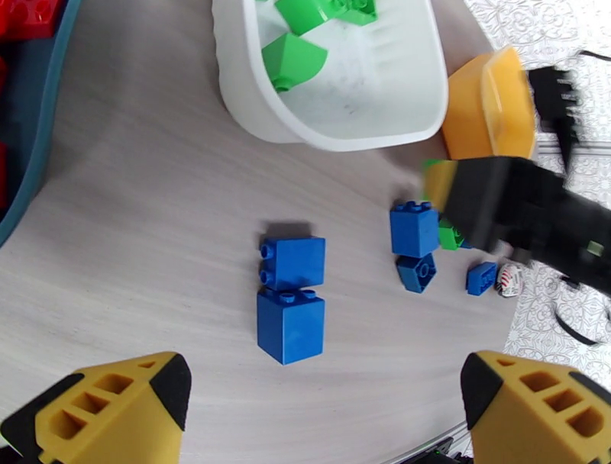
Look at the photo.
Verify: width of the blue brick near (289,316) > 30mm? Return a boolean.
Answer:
True
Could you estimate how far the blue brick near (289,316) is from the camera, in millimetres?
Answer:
Approx. 184mm.
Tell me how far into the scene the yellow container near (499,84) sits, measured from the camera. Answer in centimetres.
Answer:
Approx. 41.7cm.
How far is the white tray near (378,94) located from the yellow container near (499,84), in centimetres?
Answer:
Approx. 32.3cm.
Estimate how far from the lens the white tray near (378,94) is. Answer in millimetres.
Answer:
Approx. 248mm.
